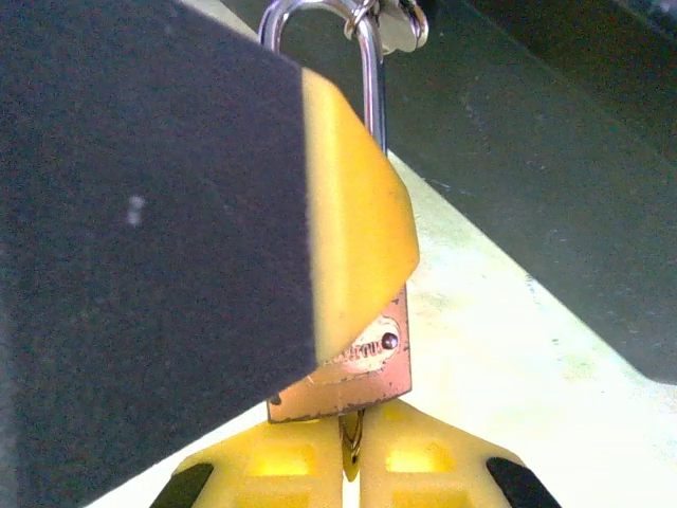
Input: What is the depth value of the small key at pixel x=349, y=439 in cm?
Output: About 7.7 cm.
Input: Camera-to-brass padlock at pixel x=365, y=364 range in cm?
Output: About 7.7 cm.
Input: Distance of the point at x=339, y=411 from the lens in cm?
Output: About 7.4 cm.
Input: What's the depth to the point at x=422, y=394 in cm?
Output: About 12.0 cm.
